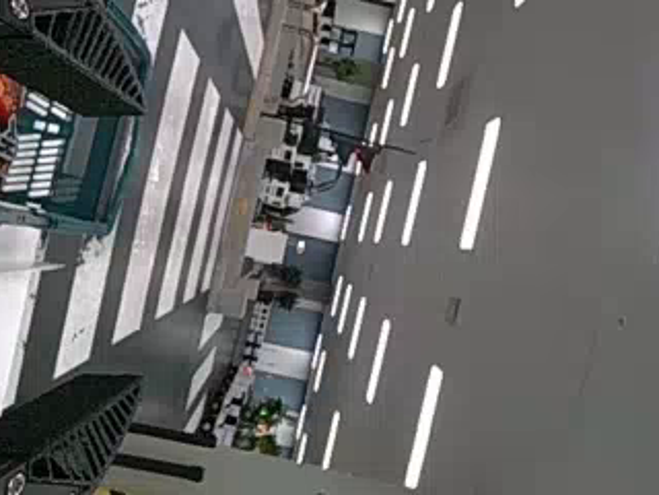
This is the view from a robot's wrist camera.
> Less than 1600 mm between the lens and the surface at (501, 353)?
no
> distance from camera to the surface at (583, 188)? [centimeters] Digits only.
273.8
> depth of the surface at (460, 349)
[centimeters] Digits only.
396.3
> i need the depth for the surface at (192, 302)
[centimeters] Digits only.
547.7
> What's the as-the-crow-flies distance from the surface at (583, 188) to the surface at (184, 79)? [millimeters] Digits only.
2841
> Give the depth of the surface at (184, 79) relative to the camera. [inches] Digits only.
130.3
